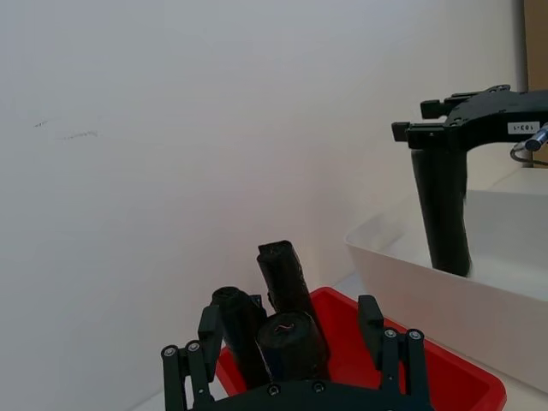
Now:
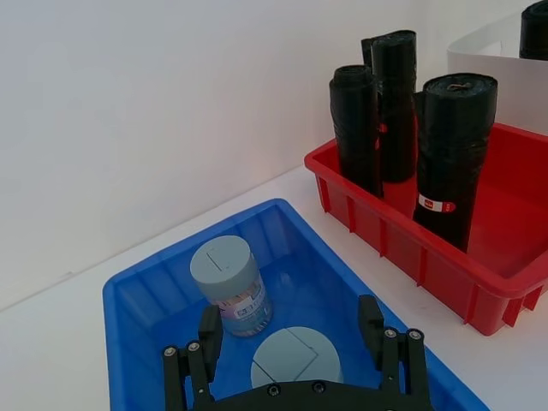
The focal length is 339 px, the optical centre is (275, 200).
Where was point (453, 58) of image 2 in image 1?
[351, 249]
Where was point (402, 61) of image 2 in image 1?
[283, 273]
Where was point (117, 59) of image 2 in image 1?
[43, 289]
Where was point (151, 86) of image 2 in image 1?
[74, 305]
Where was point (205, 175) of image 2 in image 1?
[131, 375]
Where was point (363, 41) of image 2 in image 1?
[262, 248]
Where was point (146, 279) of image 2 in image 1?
out of view
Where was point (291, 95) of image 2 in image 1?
[215, 290]
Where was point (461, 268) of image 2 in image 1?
out of view
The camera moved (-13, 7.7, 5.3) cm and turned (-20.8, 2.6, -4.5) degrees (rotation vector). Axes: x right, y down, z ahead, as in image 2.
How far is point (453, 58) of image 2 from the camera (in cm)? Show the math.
Same point in image 1: (351, 249)
Lens distortion: small
Without the rotation = (351, 249) rotated by (20.8, -2.6, 4.5) degrees = (336, 130)
Shift in x = 336 − 453 = -117 px
Pixels from centre = 336 − 275 = 61 px
Depth = (focal length × move right − pixels from centre × move ahead) / shift = (339 × (-13) − 61 × 5.3) / (-117) = (-4407 − 323.3) / (-117) = -4730.3 / (-117) = 40.4 cm
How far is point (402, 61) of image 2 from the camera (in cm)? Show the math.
Same point in image 1: (283, 273)
Lens distortion: small
Without the rotation = (283, 273) rotated by (20.8, -2.6, 4.5) degrees = (267, 148)
Shift in x = 267 − 402 = -135 px
Pixels from centre = 267 − 275 = -8 px
Depth = (focal length × move right − pixels from centre × move ahead) / shift = (339 × (-13) − (-8) × 5.3) / (-135) = (-4407 − (-42.4)) / (-135) = -4364.6 / (-135) = 32.3 cm
